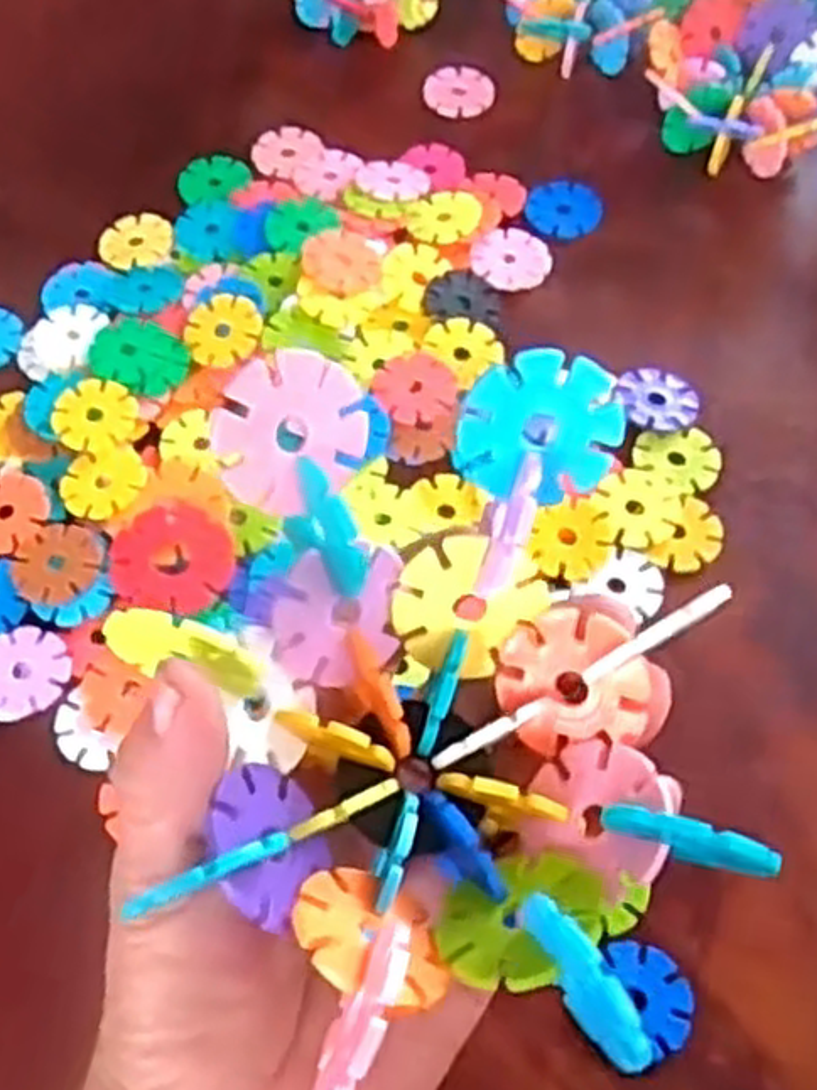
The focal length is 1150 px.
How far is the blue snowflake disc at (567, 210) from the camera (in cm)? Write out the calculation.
Endpoints: (522, 211), (604, 211)
Real span ~ 3.6 cm
Span in the image = 604 - 522 = 82 px
Depth = focal length * real span / span in the image = 1150 * 3.6 / 82 = 50.5 cm
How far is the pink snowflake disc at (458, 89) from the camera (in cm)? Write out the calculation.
Endpoints: (421, 92), (495, 92)
Real span ~ 3.5 cm
Span in the image = 495 - 421 = 74 px
Depth = focal length * real span / span in the image = 1150 * 3.5 / 74 = 54.4 cm
